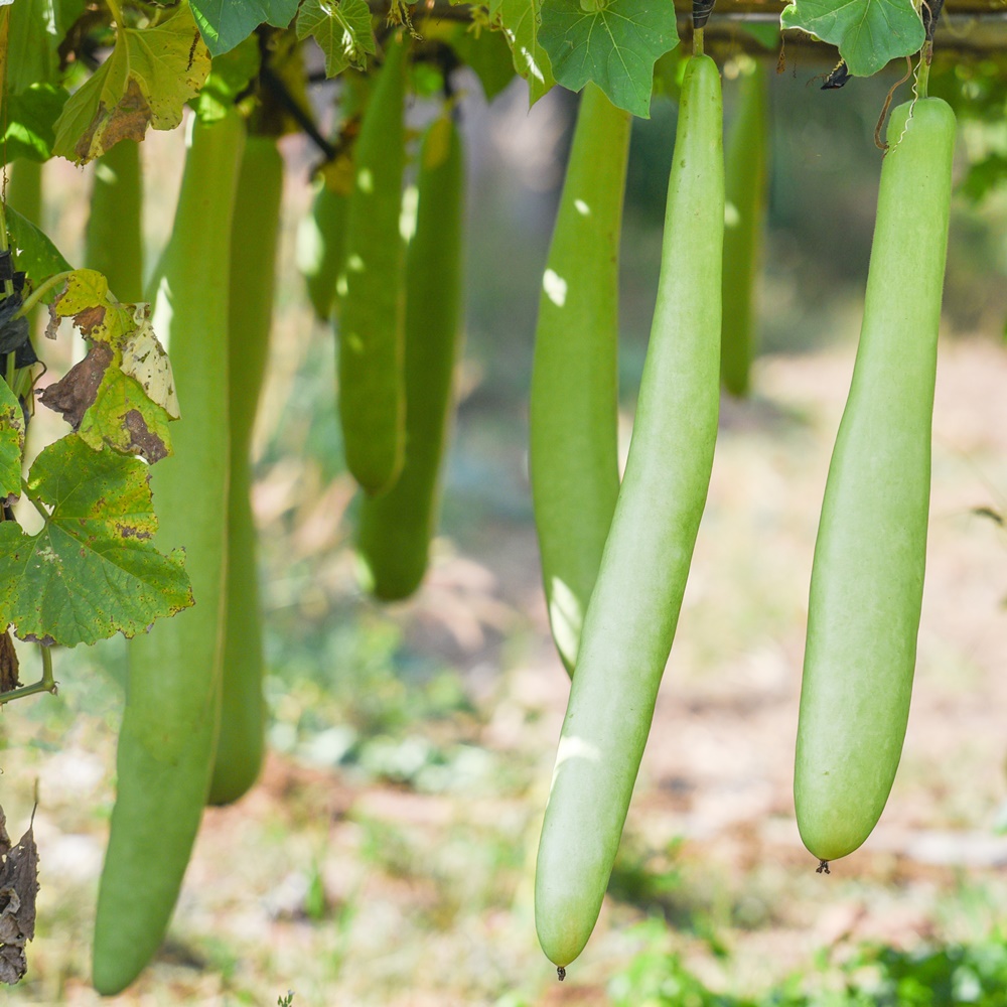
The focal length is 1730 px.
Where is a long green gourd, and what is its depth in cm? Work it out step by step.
Location: (640, 542)
Edges: (563, 965), (711, 62)
Apparent size = √((711 - 563)² + (965 - 62)²) = 915 px
True size ≈ 54.9 cm
Depth = focal length × true size / apparent size = 1730 × 54.9 / 915 = 103.8 cm
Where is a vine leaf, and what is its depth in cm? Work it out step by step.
Location: (114, 372)
Edges: (80, 271), (146, 460)
Apparent size = √((146 - 80)² + (460 - 271)²) = 200 px
True size ≈ 13.0 cm
Depth = focal length × true size / apparent size = 1730 × 13.0 / 200 = 112.5 cm
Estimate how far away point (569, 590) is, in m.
1.254
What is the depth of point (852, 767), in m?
0.997
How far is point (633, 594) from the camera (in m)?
1.035
